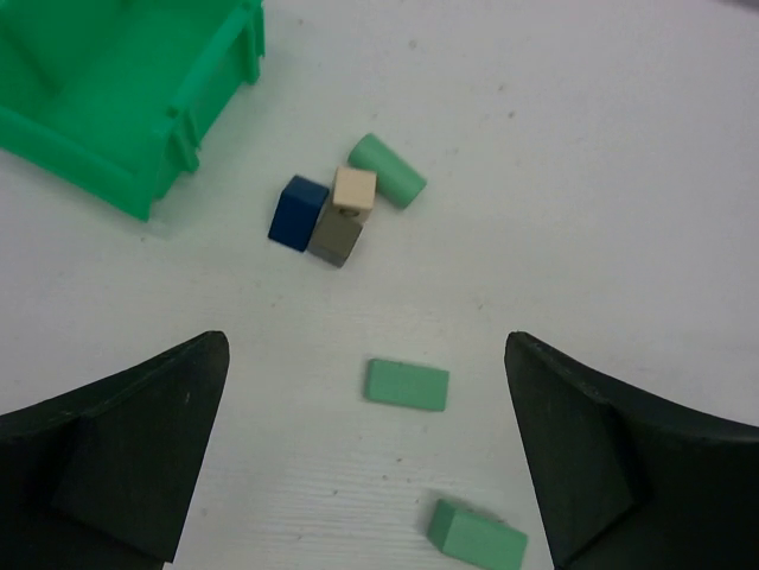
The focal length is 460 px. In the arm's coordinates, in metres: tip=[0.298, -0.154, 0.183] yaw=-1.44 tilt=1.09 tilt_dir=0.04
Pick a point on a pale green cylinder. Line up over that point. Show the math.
Pale green cylinder: at (389, 170)
Going straight down, the gripper lands at: (323, 386)
Offset right in the image ~ 0.042 m
Offset up in the image ~ 0.157 m
Image right, in the arm's axes = (cos(yaw), sin(yaw)) = (cos(-1.44), sin(-1.44)) = (0.130, -0.991)
Image up, in the arm's axes = (-sin(yaw), cos(yaw)) = (0.991, 0.130)
Move = offset right * image right + offset up * image up = 0.042 * (0.130, -0.991) + 0.157 * (0.991, 0.130) = (0.161, -0.021) m
Target = tip + move = (0.298, -0.154) + (0.161, -0.021) = (0.459, -0.175) m
Distance to move = sqrt(0.161**2 + (-0.021)**2) = 0.162 m
Already lined up (within 0.02 m)? 0.162 >= 0.02, so no
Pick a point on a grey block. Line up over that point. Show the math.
Grey block: at (337, 238)
Going straight down, the gripper lands at: (323, 386)
Offset right in the image ~ 0.004 m
Offset up in the image ~ 0.100 m
Image right, in the arm's axes = (cos(yaw), sin(yaw)) = (cos(-1.44), sin(-1.44)) = (0.130, -0.991)
Image up, in the arm's axes = (-sin(yaw), cos(yaw)) = (0.991, 0.130)
Move = offset right * image right + offset up * image up = 0.004 * (0.130, -0.991) + 0.100 * (0.991, 0.130) = (0.100, 0.009) m
Target = tip + move = (0.298, -0.154) + (0.100, 0.009) = (0.398, -0.145) m
Distance to move = sqrt(0.100**2 + 0.009**2) = 0.100 m
Already lined up (within 0.02 m)? 0.100 >= 0.02, so no
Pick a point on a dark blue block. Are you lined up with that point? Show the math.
Dark blue block: at (297, 210)
Going straight down, the gripper lands at: (323, 386)
Offset right in the image ~ -0.025 m
Offset up in the image ~ 0.119 m
Image right, in the arm's axes = (cos(yaw), sin(yaw)) = (cos(-1.44), sin(-1.44)) = (0.130, -0.991)
Image up, in the arm's axes = (-sin(yaw), cos(yaw)) = (0.991, 0.130)
Move = offset right * image right + offset up * image up = -0.025 * (0.130, -0.991) + 0.119 * (0.991, 0.130) = (0.115, 0.040) m
Target = tip + move = (0.298, -0.154) + (0.115, 0.040) = (0.413, -0.114) m
Distance to move = sqrt(0.115**2 + 0.040**2) = 0.122 m
Lined up (within 0.02 m)? 0.122 >= 0.02, so no
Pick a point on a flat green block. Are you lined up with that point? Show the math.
Flat green block: at (407, 384)
Going straight down, the gripper lands at: (323, 386)
Offset right in the image ~ 0.059 m
Offset up in the image ~ 0.002 m
Image right, in the arm's axes = (cos(yaw), sin(yaw)) = (cos(-1.44), sin(-1.44)) = (0.130, -0.991)
Image up, in the arm's axes = (-sin(yaw), cos(yaw)) = (0.991, 0.130)
Move = offset right * image right + offset up * image up = 0.059 * (0.130, -0.991) + 0.002 * (0.991, 0.130) = (0.010, -0.058) m
Target = tip + move = (0.298, -0.154) + (0.010, -0.058) = (0.308, -0.212) m
Distance to move = sqrt(0.010**2 + (-0.058)**2) = 0.059 m
Lined up (within 0.02 m)? 0.059 >= 0.02, so no
